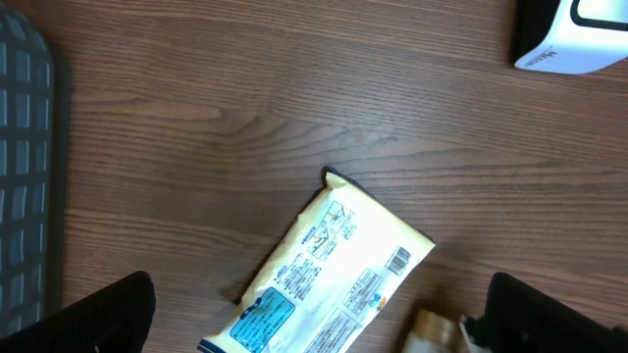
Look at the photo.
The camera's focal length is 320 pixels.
Prompt: need to line the fingers up with the pale yellow pouch located at (349, 250), which way, left or right? Answer in JSON.
Response: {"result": "right"}

Prompt: If the hand keeps moving straight where it points, how far until the fingertips are level with the pale yellow pouch located at (349, 250) in inches? Round it. Answer in JSON.
Response: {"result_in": 7}

